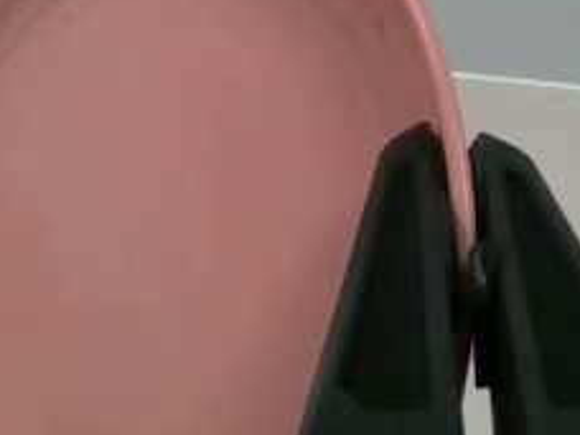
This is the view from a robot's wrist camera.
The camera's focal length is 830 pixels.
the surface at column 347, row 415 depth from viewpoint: 3in
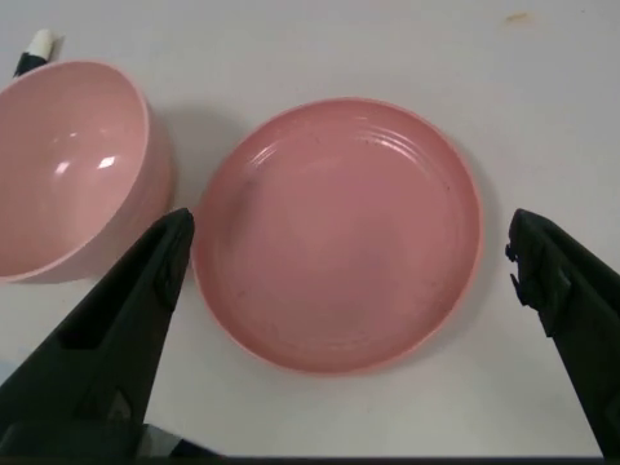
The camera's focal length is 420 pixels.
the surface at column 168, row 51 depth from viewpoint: 12in
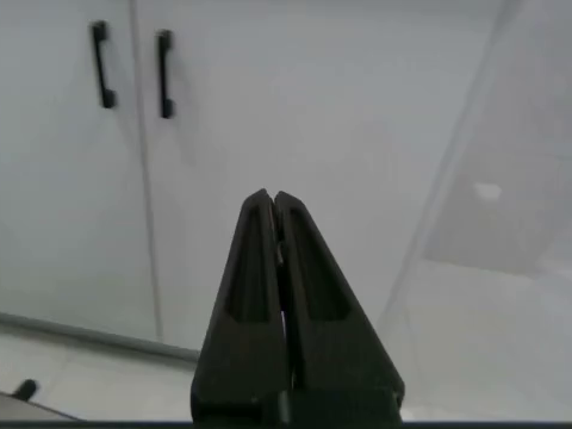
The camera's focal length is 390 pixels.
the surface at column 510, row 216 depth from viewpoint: 44in
